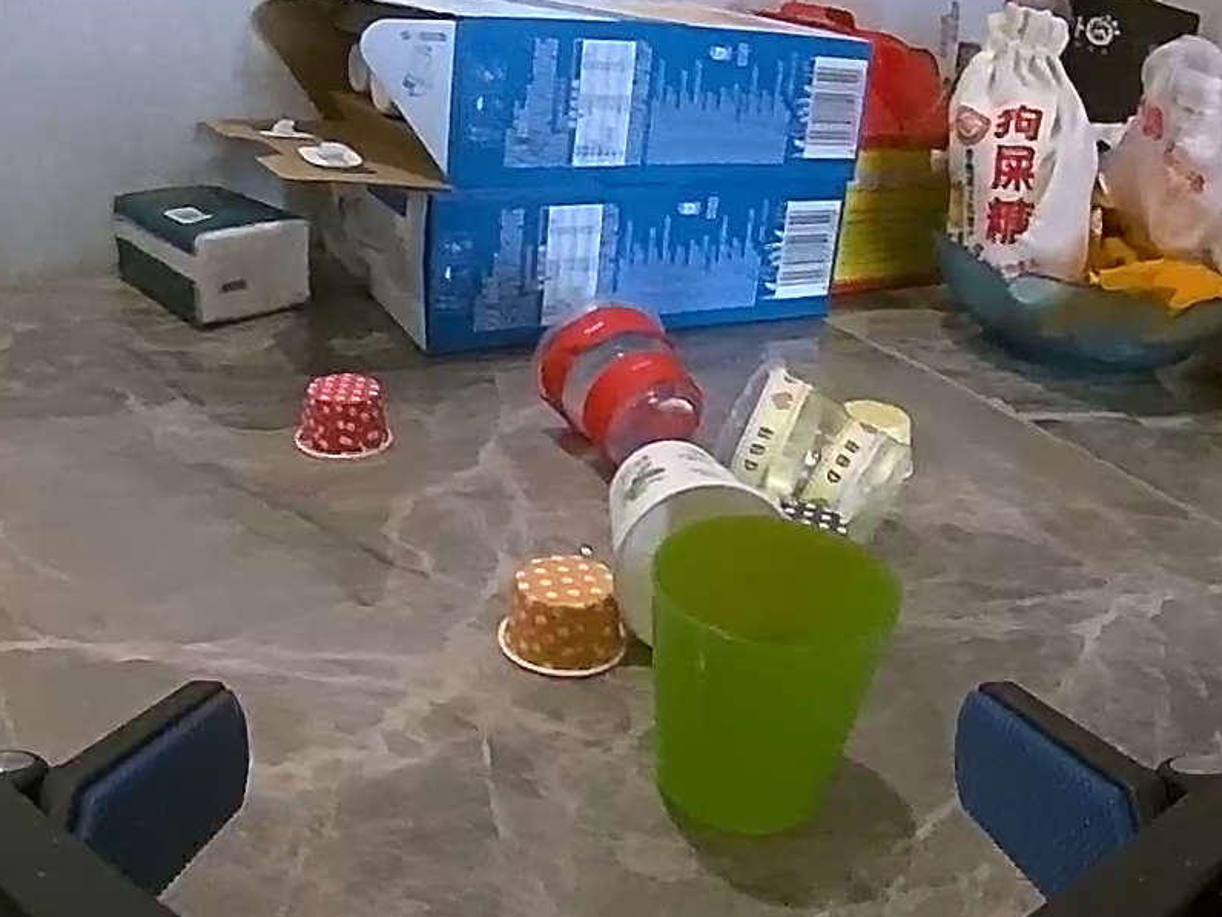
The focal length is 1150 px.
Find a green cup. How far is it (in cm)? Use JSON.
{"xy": [739, 711], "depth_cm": 32.0}
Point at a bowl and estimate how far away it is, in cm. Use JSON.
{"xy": [1055, 323], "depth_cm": 71.1}
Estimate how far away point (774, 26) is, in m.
0.723
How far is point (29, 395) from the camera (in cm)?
59.9
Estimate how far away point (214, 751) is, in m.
0.125
